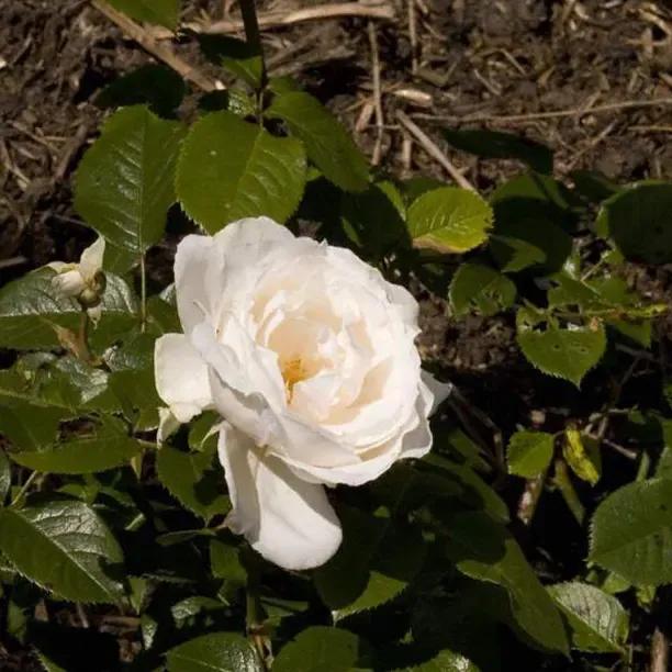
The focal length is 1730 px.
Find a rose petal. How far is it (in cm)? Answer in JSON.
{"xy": [277, 506], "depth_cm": 49.7}
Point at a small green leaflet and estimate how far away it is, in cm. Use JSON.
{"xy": [130, 178], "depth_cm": 60.8}
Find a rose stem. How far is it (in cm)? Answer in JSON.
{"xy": [143, 294], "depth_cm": 59.5}
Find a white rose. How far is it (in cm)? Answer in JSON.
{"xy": [293, 379], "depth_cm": 51.7}
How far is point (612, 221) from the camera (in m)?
0.679
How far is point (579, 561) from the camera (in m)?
0.779
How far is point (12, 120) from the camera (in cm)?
90.6
